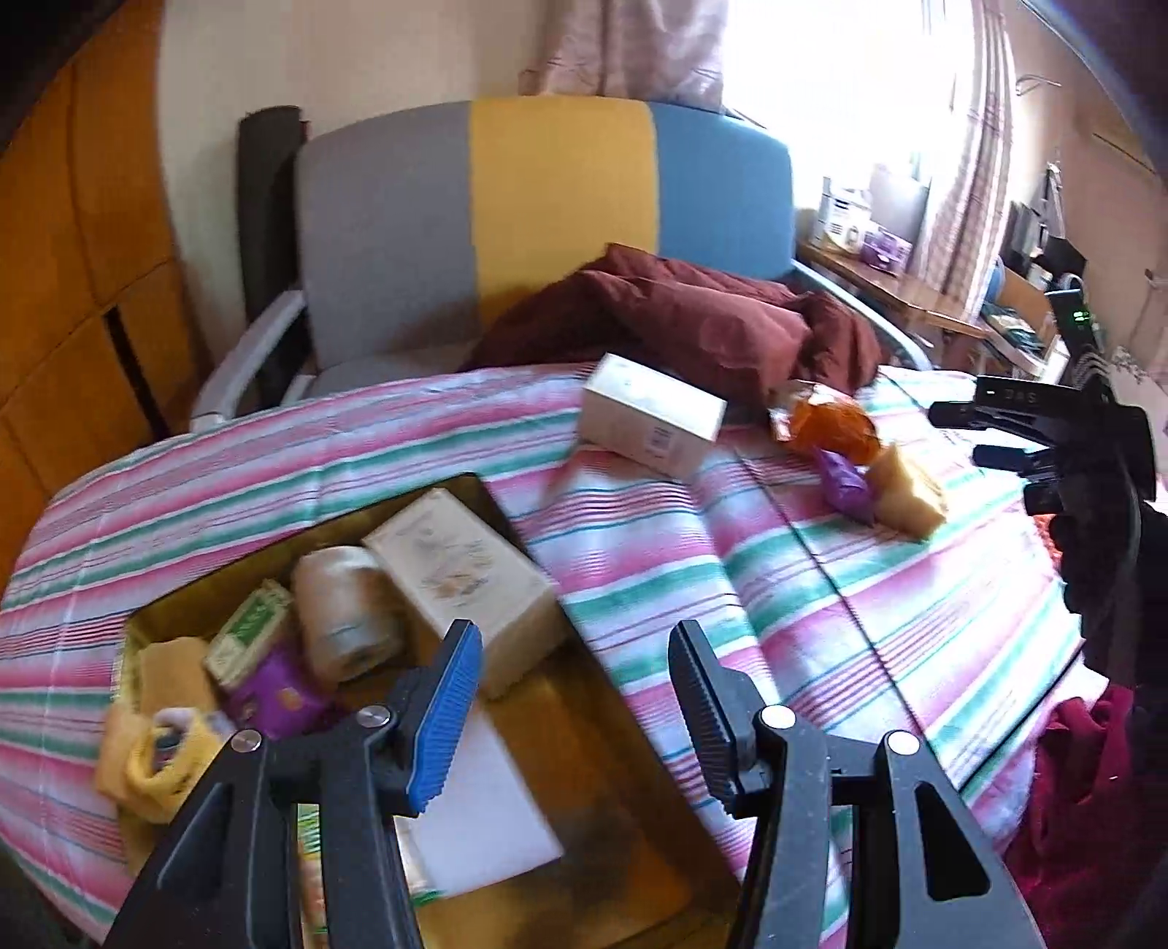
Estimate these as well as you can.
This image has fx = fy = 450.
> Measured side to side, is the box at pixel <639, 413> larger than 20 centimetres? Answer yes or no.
no
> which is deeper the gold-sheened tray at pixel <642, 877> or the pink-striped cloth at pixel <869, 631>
the pink-striped cloth
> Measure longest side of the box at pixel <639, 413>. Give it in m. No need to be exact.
0.10 metres
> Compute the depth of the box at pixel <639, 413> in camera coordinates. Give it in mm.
305 millimetres
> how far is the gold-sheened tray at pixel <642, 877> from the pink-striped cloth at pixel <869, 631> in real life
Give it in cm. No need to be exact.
20 centimetres
